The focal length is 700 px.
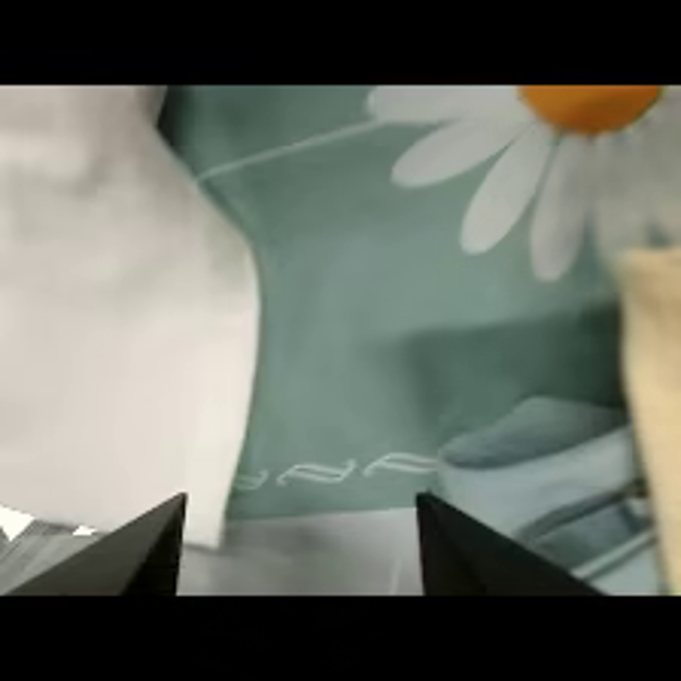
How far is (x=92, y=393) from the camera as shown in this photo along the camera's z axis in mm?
267

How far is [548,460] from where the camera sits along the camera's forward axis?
213mm

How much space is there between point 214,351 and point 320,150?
0.078 metres

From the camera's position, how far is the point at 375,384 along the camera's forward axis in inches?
9.10

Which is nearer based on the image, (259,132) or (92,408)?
(259,132)

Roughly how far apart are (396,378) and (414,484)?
0.130 feet

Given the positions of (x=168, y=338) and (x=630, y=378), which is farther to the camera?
(x=168, y=338)

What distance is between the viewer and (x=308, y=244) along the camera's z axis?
0.219 meters

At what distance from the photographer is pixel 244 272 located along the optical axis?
0.748 feet

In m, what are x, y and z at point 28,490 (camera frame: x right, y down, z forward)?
(-0.113, 0.048, 0.298)

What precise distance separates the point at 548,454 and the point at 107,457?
166 mm

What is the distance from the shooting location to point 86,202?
23.3 cm

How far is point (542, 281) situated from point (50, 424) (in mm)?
192

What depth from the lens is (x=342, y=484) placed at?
0.823ft

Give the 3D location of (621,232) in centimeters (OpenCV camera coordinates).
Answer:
(8.9, -4.0, 19.1)

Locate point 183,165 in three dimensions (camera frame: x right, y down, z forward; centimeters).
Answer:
(-3.5, -6.8, 22.1)

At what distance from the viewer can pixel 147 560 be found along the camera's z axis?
0.511 ft

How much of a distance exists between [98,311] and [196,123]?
0.251 feet

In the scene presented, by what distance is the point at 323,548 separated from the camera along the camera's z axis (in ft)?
0.875

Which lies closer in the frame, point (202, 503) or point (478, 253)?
point (478, 253)

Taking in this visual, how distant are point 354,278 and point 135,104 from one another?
0.086 metres
